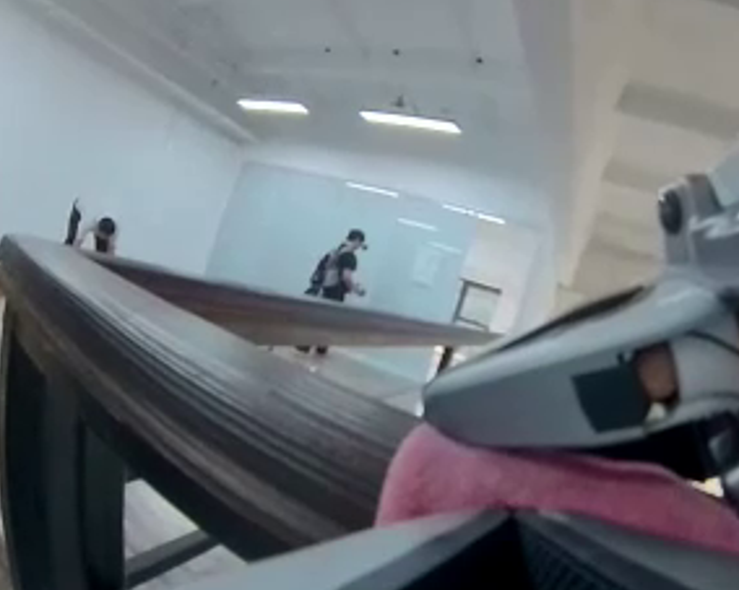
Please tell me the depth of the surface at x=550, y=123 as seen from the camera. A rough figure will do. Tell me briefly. Around 169 cm.
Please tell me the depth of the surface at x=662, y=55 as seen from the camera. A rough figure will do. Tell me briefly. Around 239 cm.
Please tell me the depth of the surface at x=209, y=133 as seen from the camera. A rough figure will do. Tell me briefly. Around 594 cm.
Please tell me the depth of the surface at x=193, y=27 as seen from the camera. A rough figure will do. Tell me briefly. Around 471 cm.
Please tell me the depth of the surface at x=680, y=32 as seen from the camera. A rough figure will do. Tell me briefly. Around 207 cm.
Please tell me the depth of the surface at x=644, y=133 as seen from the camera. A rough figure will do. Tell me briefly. Around 329 cm.
